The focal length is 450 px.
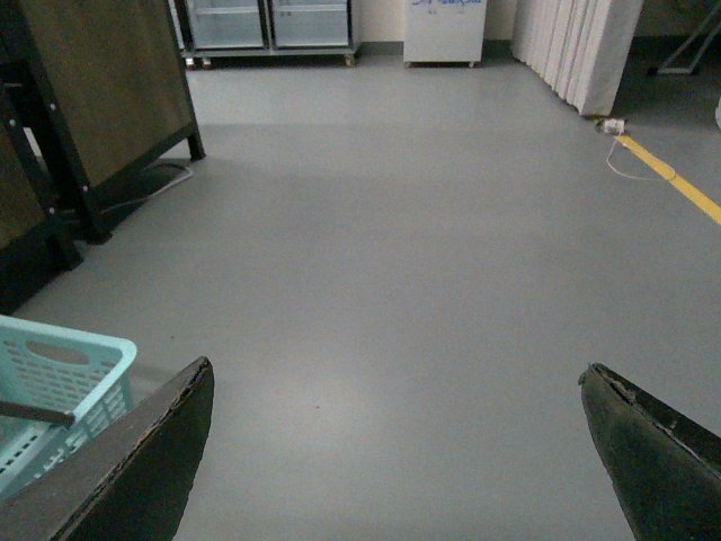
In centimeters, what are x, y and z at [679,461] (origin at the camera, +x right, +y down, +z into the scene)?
(5.2, 3.0, 7.3)

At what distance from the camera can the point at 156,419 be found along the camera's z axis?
0.076m

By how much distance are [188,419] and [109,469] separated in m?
0.020

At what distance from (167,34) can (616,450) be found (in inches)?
69.40

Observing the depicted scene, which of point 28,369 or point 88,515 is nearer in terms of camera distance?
point 88,515

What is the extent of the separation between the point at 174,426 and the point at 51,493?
2.1cm

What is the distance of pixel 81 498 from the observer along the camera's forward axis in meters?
0.061

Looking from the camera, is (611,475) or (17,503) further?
(611,475)

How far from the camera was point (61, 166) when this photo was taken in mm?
1091

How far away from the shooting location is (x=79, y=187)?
111.9cm

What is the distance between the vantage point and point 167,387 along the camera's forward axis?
0.086 meters

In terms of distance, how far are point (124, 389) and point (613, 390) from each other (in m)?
0.616

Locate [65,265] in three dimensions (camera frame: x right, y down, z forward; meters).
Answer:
(-0.739, -0.026, 1.113)

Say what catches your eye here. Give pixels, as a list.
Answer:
- curtain (573, 45)

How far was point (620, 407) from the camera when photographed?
86mm

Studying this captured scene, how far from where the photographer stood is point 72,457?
69mm

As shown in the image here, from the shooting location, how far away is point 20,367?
2.120 ft
